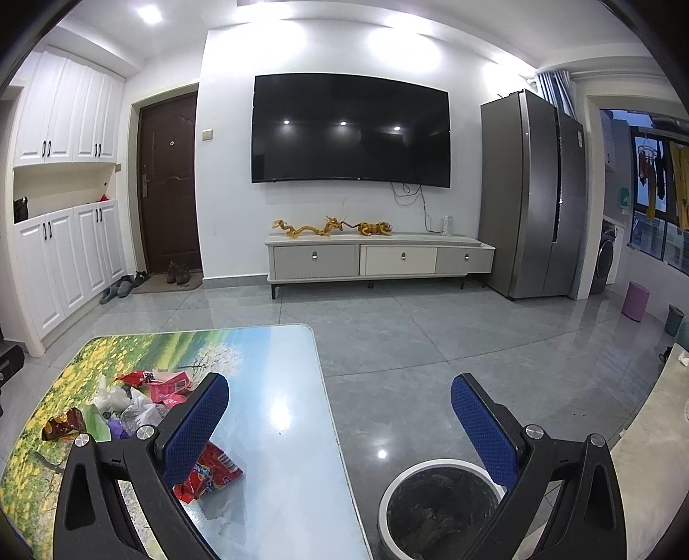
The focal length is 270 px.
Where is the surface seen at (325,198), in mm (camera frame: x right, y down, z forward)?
(-112, -771, 1905)

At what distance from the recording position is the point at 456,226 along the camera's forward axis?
215.1 cm

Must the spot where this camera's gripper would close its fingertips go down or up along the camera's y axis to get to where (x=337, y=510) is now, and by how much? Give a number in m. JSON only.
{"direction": "down", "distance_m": 0.171}

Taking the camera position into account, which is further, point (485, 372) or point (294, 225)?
point (294, 225)

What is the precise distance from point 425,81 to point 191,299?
103.97 inches

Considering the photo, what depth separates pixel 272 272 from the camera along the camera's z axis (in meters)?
1.770

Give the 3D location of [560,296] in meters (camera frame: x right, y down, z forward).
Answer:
(2.213, -0.038, 1.975)

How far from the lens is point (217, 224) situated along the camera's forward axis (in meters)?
1.871

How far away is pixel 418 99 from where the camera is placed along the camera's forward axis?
1595mm

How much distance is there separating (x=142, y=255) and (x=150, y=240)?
19.8cm

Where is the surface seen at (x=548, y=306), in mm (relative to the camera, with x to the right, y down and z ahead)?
(1797, 53, 1764)

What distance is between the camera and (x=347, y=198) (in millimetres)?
1932

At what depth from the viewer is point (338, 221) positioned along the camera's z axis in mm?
1964

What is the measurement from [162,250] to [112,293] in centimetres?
77.0

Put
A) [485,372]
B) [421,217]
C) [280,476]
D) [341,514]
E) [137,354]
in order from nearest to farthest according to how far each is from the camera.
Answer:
[341,514], [280,476], [137,354], [485,372], [421,217]

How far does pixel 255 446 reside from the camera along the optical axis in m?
0.273

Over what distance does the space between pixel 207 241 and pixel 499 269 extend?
243.4cm

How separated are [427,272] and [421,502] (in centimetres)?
172.5

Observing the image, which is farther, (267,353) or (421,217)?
(421,217)

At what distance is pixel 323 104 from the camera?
5.087 feet

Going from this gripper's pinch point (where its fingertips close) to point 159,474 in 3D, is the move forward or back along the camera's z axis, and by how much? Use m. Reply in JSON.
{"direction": "back", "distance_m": 0.082}

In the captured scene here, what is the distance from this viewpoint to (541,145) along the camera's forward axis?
131.9 cm

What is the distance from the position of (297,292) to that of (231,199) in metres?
0.893

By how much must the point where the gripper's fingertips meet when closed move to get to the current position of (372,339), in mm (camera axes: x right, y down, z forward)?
(168, 168, 1254)

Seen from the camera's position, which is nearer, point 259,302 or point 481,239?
point 259,302

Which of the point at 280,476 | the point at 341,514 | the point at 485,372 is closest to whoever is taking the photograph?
the point at 341,514

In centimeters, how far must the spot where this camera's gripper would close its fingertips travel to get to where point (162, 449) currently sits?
9.1
